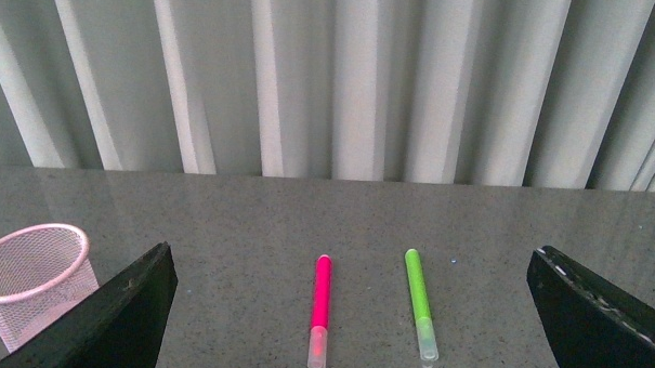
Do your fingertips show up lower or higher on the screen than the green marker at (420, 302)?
Higher
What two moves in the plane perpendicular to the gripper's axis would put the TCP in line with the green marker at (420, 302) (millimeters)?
Right: 101 mm, then down: 261 mm
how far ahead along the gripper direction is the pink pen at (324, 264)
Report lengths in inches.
10.8 in
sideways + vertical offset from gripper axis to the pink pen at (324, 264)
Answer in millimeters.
Right: 8 mm, then down: 264 mm
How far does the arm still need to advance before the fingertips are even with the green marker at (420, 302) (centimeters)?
22.0 cm
